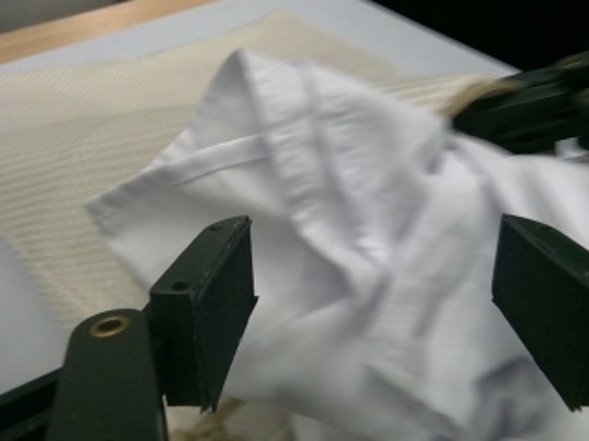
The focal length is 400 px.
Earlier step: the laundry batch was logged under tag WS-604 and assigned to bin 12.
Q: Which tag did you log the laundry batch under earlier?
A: The laundry batch was logged under tag WS-604.
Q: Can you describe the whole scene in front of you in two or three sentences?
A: A crumpled white cloth with stitched seams is bunched up in the middle of the view, resting partly on a cream ribbed fabric over a pale surface. Dark gripper fingers frame it at the left and right, and another dark mechanical part reaches in at the upper right. The image is somewhat blurry.
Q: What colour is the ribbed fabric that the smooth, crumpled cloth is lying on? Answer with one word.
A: Cream
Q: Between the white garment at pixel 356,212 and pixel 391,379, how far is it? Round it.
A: 2 inches
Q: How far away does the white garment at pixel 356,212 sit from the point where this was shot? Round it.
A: 5 inches
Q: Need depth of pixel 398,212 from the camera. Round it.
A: 5 inches
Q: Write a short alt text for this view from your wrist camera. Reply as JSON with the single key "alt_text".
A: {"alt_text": "Dark gripper fingers in front of a crumpled white cloth lying on a cream ribbed fabric."}
